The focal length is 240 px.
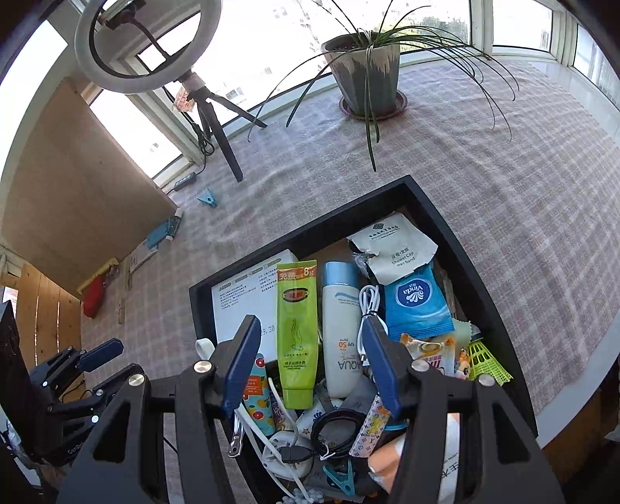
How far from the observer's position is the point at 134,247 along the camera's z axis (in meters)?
0.45

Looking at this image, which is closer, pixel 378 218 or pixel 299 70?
pixel 378 218

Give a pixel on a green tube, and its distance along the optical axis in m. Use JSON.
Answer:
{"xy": [296, 337], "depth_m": 0.214}

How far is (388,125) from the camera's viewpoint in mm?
344

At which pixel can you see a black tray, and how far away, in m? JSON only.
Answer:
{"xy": [201, 294], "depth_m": 0.283}

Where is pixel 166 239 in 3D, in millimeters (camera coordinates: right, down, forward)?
(-289, -38, 416)

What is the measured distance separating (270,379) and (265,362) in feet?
0.06

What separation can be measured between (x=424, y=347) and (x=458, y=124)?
1.211 feet

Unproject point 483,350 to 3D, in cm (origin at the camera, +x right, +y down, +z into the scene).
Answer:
(16.6, 8.8, 17.1)

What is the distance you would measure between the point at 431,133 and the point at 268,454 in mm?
489

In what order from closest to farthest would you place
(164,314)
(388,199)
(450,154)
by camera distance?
1. (388,199)
2. (450,154)
3. (164,314)

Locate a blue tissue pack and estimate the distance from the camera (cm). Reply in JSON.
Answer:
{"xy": [417, 302], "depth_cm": 20.2}

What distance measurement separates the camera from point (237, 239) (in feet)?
1.15

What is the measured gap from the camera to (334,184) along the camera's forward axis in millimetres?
331

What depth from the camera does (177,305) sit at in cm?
34.6

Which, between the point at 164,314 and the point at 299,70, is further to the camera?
the point at 299,70

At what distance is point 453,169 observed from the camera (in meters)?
0.28

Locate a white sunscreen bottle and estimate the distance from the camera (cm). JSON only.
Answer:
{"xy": [340, 330], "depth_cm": 21.4}

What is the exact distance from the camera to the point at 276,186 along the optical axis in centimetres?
36.5

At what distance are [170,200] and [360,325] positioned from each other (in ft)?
1.41

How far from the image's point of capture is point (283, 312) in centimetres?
23.0
